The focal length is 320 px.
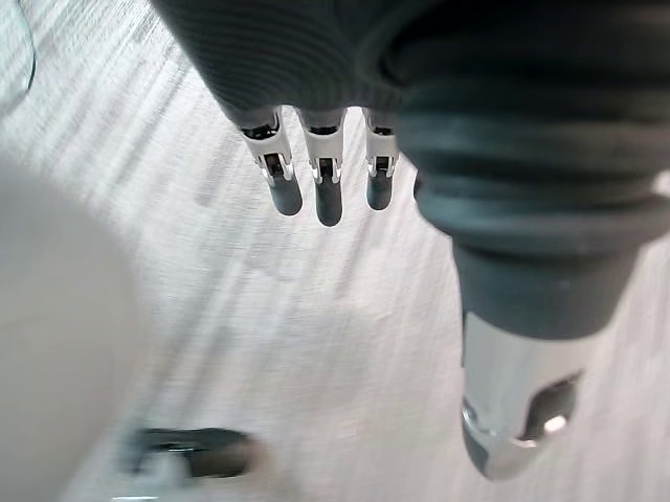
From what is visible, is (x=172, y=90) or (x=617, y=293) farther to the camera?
(x=172, y=90)

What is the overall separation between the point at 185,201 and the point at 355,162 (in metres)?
0.320

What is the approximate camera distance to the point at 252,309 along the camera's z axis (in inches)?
21.19

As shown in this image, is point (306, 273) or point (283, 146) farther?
point (306, 273)

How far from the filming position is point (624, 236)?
0.164 feet

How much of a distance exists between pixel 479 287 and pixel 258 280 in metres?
0.520

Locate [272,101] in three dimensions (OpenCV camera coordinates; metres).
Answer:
(-0.018, -0.040, 0.079)

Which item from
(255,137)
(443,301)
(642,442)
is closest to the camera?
(255,137)

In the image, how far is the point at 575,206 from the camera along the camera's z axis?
0.048m

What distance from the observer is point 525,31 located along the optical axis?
0.040 meters

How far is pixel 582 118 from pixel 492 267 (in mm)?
25

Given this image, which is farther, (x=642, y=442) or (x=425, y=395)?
(x=642, y=442)

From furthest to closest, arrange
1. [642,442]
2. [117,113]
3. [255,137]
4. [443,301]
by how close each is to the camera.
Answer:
1. [642,442]
2. [443,301]
3. [117,113]
4. [255,137]

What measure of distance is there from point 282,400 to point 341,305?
0.187 m

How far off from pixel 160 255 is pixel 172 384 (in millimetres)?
201

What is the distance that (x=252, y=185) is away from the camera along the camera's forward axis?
567 mm

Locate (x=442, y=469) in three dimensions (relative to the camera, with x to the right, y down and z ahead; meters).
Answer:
(0.183, 0.393, 0.596)

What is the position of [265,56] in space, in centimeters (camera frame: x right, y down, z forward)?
(-1.6, -4.0, 6.3)

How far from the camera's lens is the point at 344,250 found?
601 mm

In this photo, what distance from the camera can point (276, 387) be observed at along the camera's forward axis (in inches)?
20.85

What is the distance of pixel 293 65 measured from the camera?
65 mm

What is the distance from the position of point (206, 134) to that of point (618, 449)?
1.202 meters

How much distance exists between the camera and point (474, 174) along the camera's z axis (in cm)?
4.9
